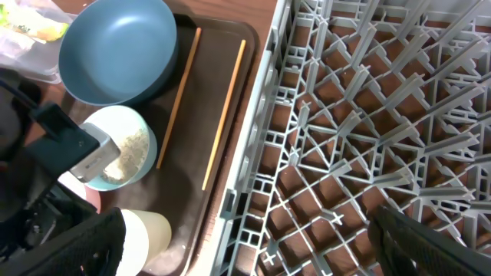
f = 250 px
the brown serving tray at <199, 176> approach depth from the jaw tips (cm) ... 23.1
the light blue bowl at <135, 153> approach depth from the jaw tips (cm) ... 25.0
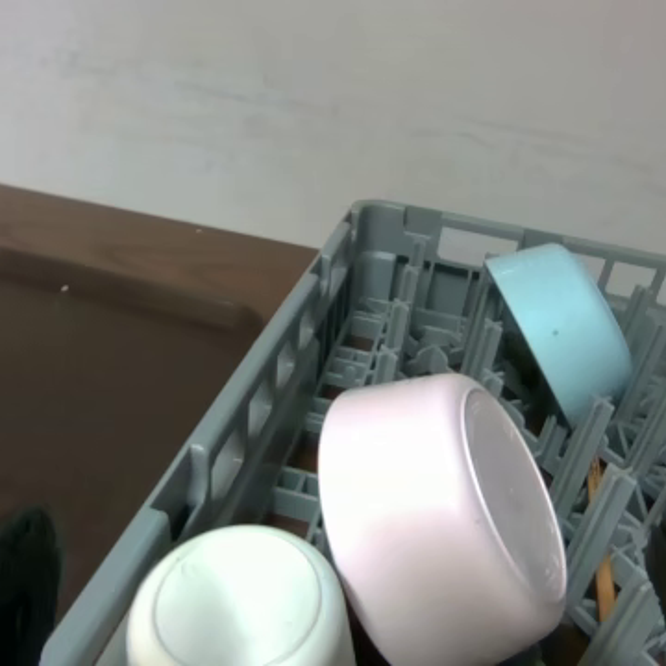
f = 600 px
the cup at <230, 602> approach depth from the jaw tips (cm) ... 4.6
